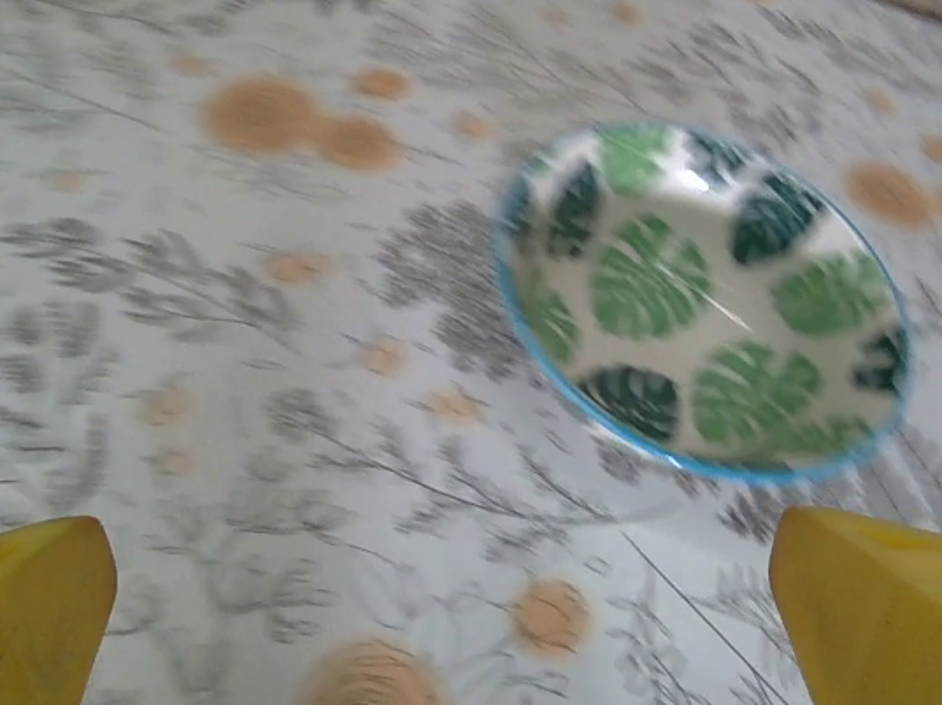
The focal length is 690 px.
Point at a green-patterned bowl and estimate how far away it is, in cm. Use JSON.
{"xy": [702, 297], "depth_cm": 24.1}
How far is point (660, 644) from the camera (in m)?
0.19
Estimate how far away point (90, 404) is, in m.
0.20
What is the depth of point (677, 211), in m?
0.24
